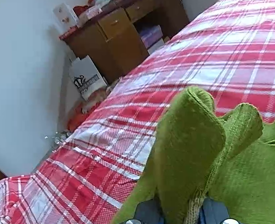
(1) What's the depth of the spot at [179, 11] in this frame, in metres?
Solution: 1.971 metres
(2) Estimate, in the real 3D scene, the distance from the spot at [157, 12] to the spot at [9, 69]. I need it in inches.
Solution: 57.6 inches
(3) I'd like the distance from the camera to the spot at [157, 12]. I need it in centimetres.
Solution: 188.1 centimetres
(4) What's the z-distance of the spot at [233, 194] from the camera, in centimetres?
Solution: 14.9 centimetres
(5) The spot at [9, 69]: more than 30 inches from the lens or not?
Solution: Yes
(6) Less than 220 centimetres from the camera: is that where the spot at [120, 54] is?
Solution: Yes
